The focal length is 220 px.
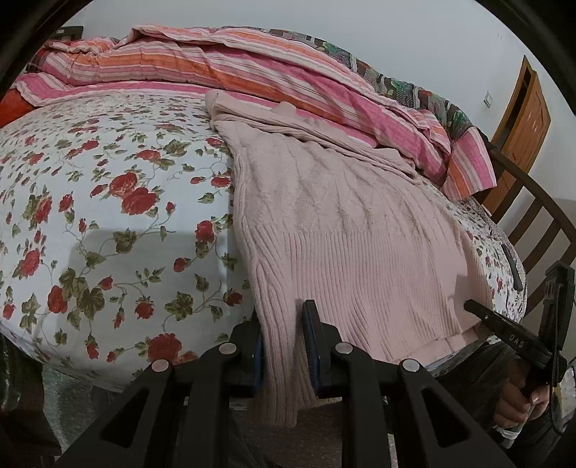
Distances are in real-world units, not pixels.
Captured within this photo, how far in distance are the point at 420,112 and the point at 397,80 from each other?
0.157m

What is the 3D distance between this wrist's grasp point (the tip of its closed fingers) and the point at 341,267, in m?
0.047

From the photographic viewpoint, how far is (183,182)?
0.442 feet

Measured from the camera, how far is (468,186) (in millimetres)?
501

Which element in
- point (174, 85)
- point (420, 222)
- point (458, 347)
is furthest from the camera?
point (174, 85)

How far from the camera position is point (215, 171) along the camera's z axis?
151mm

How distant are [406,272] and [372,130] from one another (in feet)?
1.748

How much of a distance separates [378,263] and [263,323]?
10.5cm

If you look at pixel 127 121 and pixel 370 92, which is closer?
pixel 127 121

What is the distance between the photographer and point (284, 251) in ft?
0.414

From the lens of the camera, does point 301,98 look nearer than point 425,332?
No

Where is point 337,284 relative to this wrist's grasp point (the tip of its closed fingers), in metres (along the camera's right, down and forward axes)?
(0.034, -0.013, 0.009)

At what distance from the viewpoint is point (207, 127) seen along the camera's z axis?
22.4 centimetres

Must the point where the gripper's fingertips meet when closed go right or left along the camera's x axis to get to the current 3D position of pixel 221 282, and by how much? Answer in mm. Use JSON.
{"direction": "left", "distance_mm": 35}

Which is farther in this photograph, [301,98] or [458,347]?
[301,98]

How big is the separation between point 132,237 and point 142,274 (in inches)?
0.91

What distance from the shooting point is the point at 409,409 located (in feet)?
0.150

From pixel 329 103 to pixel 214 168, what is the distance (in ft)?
1.604

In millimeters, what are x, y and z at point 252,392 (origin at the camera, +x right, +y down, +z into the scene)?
(-11, 50, 65)

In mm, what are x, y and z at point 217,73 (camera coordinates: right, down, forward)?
(-161, -422, 386)

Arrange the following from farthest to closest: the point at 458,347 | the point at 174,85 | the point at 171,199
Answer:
the point at 174,85
the point at 458,347
the point at 171,199

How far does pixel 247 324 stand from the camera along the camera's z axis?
97 millimetres

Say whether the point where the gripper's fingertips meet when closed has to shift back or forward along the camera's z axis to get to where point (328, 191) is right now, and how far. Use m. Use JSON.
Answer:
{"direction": "forward", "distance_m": 0.046}

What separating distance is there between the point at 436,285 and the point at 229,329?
0.620 ft

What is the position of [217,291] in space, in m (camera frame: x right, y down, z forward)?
(-0.037, 0.023, 0.118)

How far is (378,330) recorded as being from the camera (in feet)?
0.442

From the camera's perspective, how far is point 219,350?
7.5 cm
